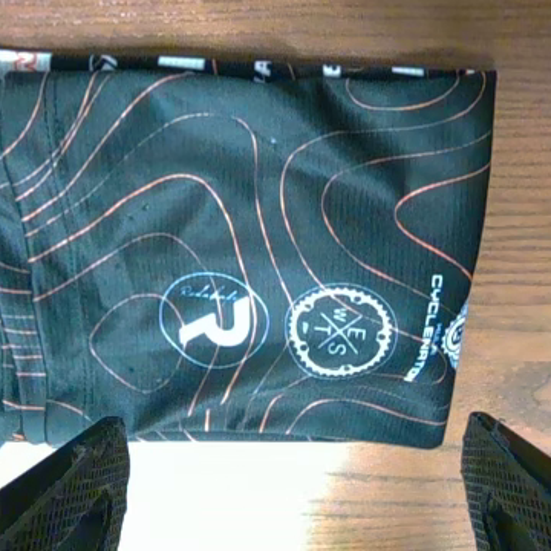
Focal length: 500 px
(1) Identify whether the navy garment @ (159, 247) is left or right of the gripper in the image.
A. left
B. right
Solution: A
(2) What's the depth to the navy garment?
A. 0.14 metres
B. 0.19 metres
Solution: B
